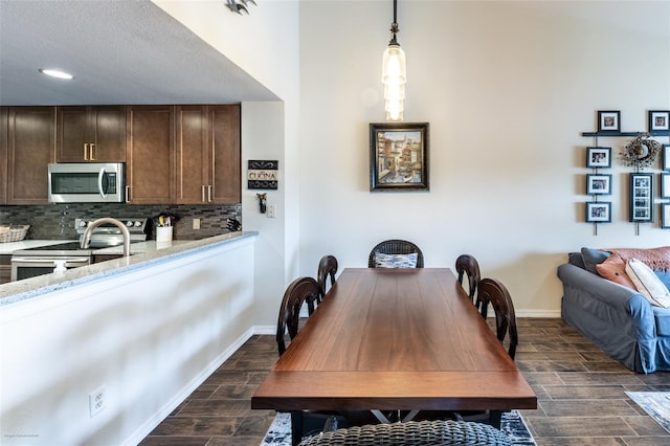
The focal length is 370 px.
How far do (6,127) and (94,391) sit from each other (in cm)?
336

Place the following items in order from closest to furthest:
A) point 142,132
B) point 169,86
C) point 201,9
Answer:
point 201,9 → point 169,86 → point 142,132

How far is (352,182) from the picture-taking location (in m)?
4.01

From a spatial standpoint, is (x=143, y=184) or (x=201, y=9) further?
(x=143, y=184)

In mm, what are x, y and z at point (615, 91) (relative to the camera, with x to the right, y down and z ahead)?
(2896, -1359, 3844)

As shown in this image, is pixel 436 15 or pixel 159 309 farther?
pixel 436 15

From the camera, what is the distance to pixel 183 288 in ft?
7.95

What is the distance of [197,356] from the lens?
262cm

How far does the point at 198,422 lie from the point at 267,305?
59.5 inches

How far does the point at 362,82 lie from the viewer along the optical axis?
13.0ft

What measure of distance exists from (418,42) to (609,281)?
9.55 feet

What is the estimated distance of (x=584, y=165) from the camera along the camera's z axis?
3.86m

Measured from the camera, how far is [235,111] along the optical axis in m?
3.57

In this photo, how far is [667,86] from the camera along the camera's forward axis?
12.5 ft

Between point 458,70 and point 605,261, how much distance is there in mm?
2342

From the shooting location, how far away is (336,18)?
13.0ft

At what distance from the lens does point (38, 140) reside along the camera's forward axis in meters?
3.66

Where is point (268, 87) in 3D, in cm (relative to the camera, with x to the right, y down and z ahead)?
(-56, -113, 311)

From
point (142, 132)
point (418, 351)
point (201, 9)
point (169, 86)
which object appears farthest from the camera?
point (142, 132)

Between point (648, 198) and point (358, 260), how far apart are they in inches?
120

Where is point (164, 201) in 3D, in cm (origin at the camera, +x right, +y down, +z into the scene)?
(-168, -21, 366)

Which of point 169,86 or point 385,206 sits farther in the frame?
point 385,206

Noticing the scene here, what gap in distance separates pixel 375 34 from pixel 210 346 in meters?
3.42
